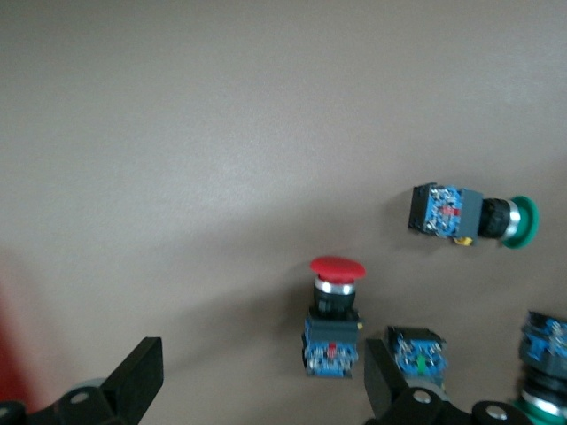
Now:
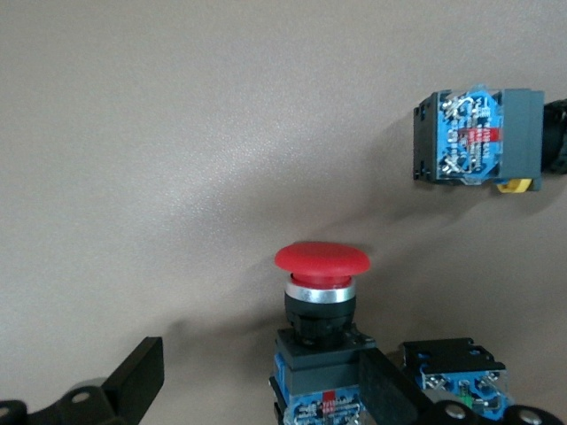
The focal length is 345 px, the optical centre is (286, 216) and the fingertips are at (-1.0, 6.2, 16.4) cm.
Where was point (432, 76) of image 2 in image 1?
[426, 170]
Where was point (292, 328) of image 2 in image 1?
[315, 306]
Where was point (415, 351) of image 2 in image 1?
[394, 330]
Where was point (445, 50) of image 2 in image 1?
[435, 156]
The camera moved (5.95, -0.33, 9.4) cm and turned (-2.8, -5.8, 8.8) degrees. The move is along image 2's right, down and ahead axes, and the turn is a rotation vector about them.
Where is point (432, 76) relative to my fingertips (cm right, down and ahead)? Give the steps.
Match in image 1: (426, 170)
Lens distortion: small
With the camera's turn undone = (426, 170) rotated by (2.8, 5.8, -8.8) degrees = (459, 125)
Disparity in y = 125 - 76 = 49 px
Pixels from centre = 125 - 216 = -91 px
Depth = (focal length * move down - pixels from centre * move ahead) / disparity = (345 * (-0.33) - (-91) * 9.4) / 49 = (-113.85 - (-855.4)) / 49 = 741.55 / 49 = 15.1 cm
Right of the camera = (x - centre x) * depth / focal length = (432 - 286) * 15.1 / 345 = 6.4 cm
Down from the camera = (y - centre y) * depth / focal length = (76 - 216) * 15.1 / 345 = -6.1 cm
Offset = (right, down, depth) - fingertips = (6.4, -6.1, 15.1) - (-1.0, 6.2, 16.4) = (7.4, -12.3, -1.3) cm
Between the fingers? no
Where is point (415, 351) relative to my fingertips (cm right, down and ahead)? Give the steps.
Match in image 1: (394, 330)
Lens distortion: small
With the camera's turn undone = (394, 330) rotated by (2.8, 5.8, -8.8) degrees = (447, 295)
Disparity in y = 295 - 351 = -56 px
Pixels from centre = 295 - 216 = 79 px
Depth = (focal length * move down - pixels from centre * move ahead) / disparity = (345 * (-0.33) - 79 * 9.4) / (-56) = (-113.85 - 742.6) / (-56) = -856.45 / (-56) = 15.3 cm
Right of the camera = (x - centre x) * depth / focal length = (415 - 286) * 15.3 / 345 = 5.7 cm
Down from the camera = (y - centre y) * depth / focal length = (351 - 216) * 15.3 / 345 = 6.0 cm
Offset = (right, down, depth) - fingertips = (5.7, 6.0, 15.3) - (-1.0, 6.2, 16.4) = (6.7, -0.2, -1.1) cm
Between the fingers? no
